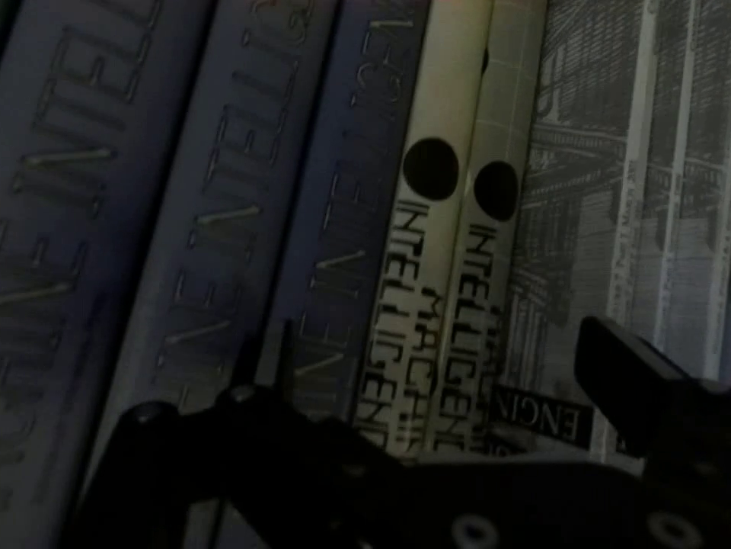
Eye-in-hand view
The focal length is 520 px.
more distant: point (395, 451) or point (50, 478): Point (395, 451).
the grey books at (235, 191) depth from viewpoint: 0.15 m.
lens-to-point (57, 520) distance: 0.12 m.
